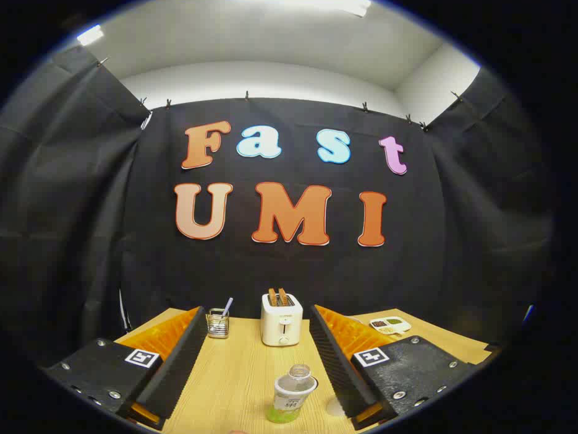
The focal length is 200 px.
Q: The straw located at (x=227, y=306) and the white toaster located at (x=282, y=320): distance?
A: 21.0 cm
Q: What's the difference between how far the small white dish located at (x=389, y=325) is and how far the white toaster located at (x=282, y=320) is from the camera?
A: 9.1 cm
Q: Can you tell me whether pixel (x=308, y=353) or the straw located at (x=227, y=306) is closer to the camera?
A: Pixel (x=308, y=353)
